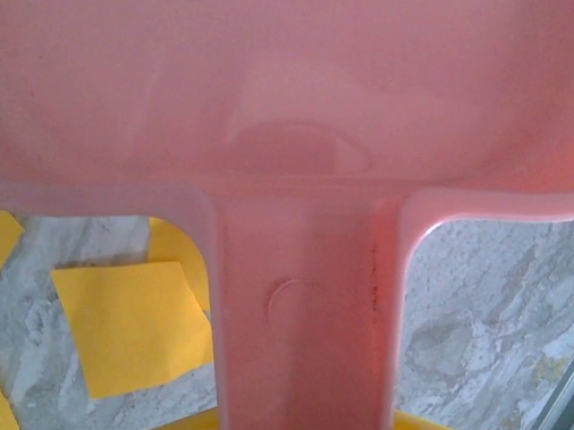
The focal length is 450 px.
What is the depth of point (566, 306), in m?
0.190
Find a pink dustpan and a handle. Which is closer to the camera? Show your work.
Pink dustpan: pixel (307, 127), depth: about 9.3 cm
Handle: pixel (307, 301), depth: about 5.8 cm
Depths: 5.8 < 9.3
Closer to the camera: handle
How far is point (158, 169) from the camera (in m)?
0.090
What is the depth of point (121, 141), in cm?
8.9
